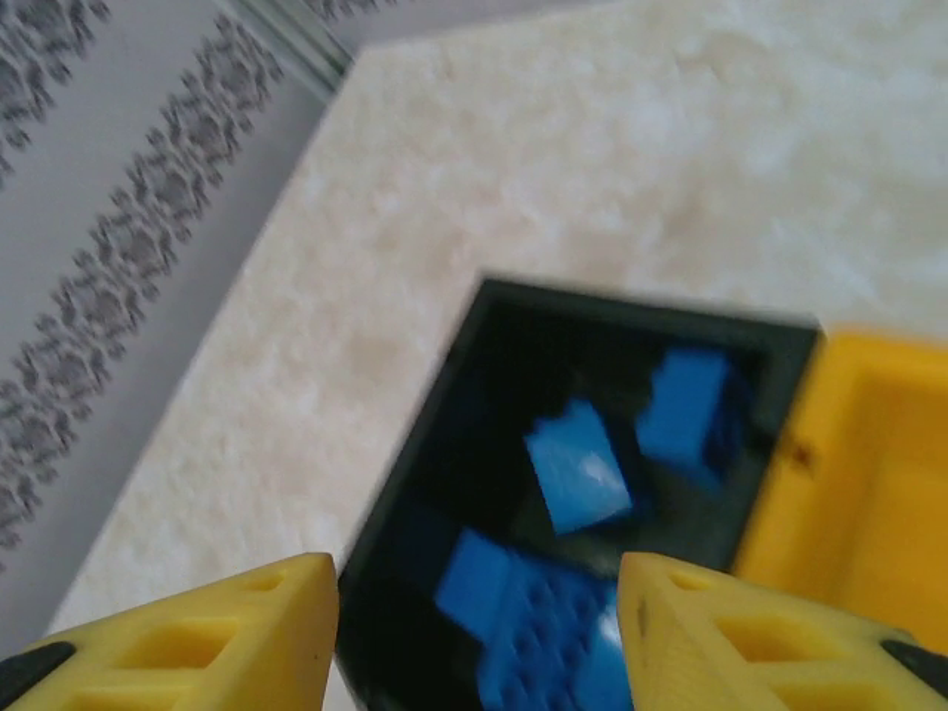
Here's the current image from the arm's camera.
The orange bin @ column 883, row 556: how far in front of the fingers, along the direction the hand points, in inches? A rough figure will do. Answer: The orange bin @ column 883, row 556: 3in.
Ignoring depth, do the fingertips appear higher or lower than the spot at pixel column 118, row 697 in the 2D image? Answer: The fingertips are higher in the 2D image.
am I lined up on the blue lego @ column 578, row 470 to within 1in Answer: no
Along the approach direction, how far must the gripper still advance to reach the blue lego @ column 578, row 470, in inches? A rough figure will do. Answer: 4in along the approach axis.
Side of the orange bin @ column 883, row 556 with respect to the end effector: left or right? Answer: Right, no doubt.
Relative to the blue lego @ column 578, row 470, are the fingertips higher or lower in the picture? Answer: The fingertips are lower in the picture.
